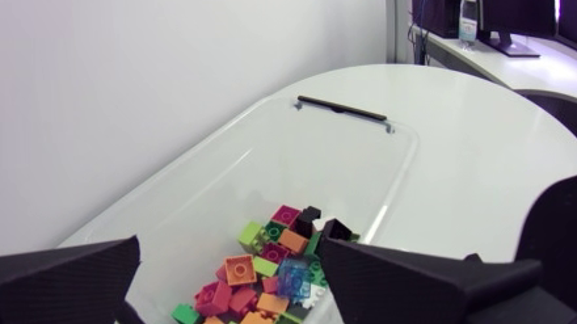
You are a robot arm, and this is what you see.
1. Of the spot at pixel x=383, y=222 and the spot at pixel x=426, y=193, which one is farther from the camera? Answer in a sentence.
The spot at pixel x=426, y=193 is the more distant one.
2. What is the depth value of the spot at pixel x=25, y=66? Tell me briefly.
Looks like 289 mm.
3. Where along the depth axis is the spot at pixel x=71, y=109, counting from the camera? Answer in a sentence.
It's 376 mm away.
4. Between the spot at pixel x=12, y=154 and the spot at pixel x=130, y=255, which is at greater depth? Answer in a sentence.
The more distant is the spot at pixel x=12, y=154.
5. depth from camera for the spot at pixel x=39, y=127
Answer in a sentence.
The depth is 338 mm.
